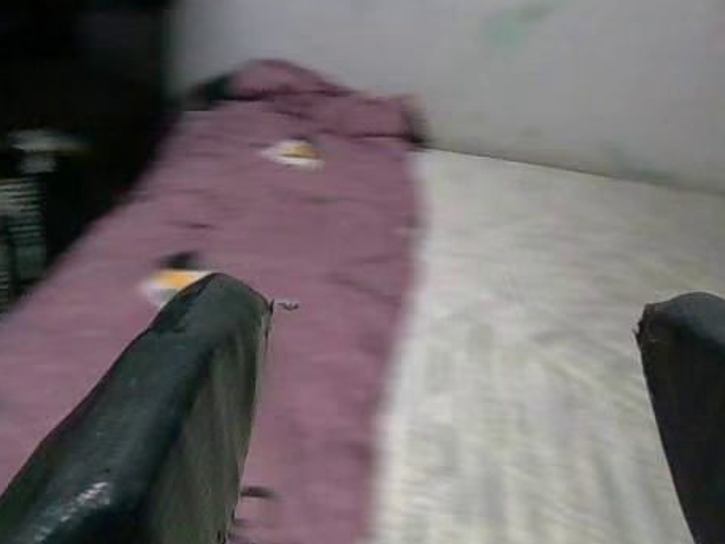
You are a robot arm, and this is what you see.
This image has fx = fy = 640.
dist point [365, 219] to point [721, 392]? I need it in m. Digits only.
0.90
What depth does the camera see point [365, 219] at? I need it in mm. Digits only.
974
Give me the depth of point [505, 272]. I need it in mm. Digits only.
935
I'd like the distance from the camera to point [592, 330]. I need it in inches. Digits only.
32
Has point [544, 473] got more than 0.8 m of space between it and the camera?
No.
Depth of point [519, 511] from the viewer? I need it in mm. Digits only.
553
